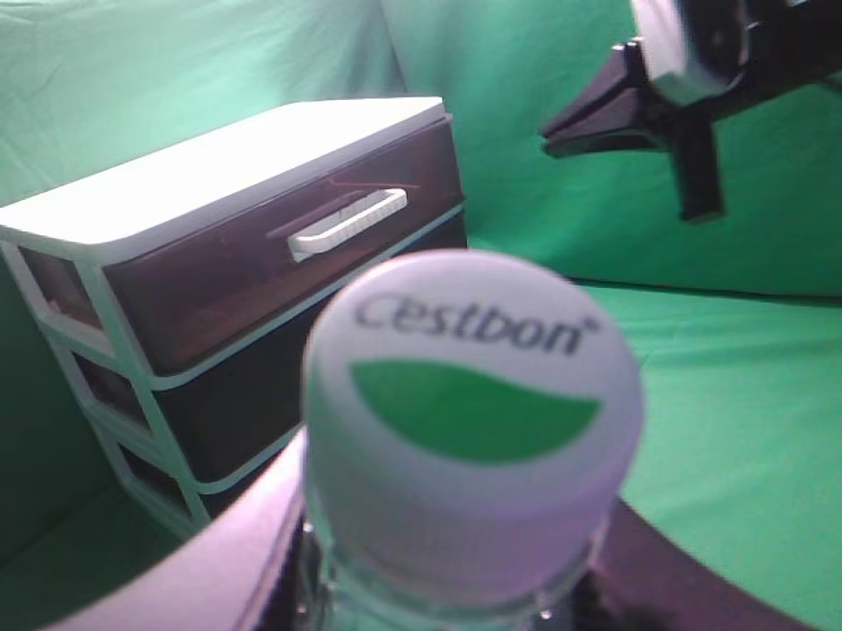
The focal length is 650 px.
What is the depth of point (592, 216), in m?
0.771
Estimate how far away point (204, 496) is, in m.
0.467
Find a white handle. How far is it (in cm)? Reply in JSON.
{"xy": [332, 230], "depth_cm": 46.8}
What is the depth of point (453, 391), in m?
0.062
